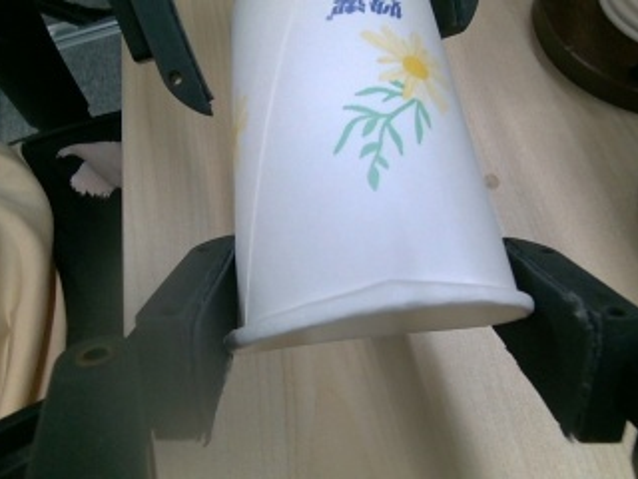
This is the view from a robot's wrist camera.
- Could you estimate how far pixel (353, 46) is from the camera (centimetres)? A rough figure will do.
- The range from the camera to pixel (353, 46) is 7 cm.
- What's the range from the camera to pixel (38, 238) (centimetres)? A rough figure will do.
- Pixel (38, 238) sits 23 cm from the camera.
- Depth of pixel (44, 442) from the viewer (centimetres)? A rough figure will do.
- The camera sees pixel (44, 442) at a depth of 5 cm.
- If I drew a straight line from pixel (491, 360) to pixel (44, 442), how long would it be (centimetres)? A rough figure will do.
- Measured in 3D, the distance from pixel (491, 360) to pixel (44, 442) is 13 cm.
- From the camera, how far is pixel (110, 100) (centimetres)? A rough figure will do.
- The camera sees pixel (110, 100) at a depth of 108 cm.
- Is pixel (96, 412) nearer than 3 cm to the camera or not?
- no
